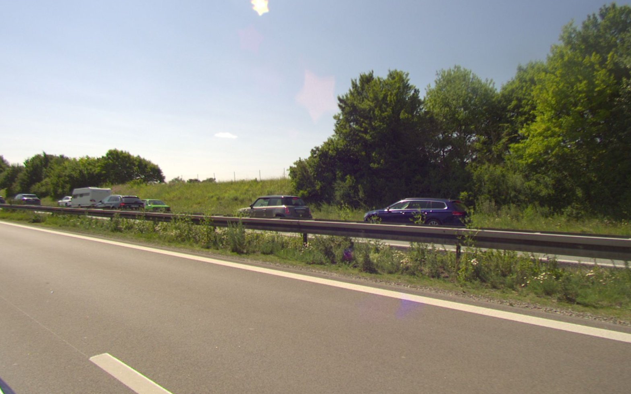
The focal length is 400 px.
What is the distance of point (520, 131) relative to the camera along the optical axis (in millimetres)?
32443

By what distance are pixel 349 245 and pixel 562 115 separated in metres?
27.1

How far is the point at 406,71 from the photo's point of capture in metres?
2.56

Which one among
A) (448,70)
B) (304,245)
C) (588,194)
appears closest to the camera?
(448,70)

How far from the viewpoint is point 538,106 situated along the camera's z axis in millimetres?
31807

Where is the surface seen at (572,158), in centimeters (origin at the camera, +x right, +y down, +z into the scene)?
(1675, -241, 2613)

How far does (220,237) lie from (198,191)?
156ft

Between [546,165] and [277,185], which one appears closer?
[546,165]

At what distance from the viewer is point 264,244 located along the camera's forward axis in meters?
11.1

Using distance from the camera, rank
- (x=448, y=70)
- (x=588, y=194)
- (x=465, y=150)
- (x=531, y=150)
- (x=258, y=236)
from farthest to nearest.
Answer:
1. (x=465, y=150)
2. (x=531, y=150)
3. (x=588, y=194)
4. (x=258, y=236)
5. (x=448, y=70)

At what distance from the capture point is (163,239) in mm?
12692

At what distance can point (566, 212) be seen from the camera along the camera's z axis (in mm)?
24882

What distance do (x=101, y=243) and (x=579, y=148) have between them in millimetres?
27544

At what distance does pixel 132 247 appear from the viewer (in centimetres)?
1122

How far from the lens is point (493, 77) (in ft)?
7.21

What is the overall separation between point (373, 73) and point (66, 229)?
1824cm

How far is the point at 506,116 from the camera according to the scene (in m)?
34.0

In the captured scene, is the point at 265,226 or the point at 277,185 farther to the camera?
the point at 277,185

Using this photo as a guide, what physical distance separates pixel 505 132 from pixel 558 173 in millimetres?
6516

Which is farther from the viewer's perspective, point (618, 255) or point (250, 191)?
point (250, 191)

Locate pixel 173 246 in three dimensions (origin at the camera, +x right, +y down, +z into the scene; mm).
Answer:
(-4031, 1370, 11442)

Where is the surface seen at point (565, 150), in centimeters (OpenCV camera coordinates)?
(1539, -281, 2470)

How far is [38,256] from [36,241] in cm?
383
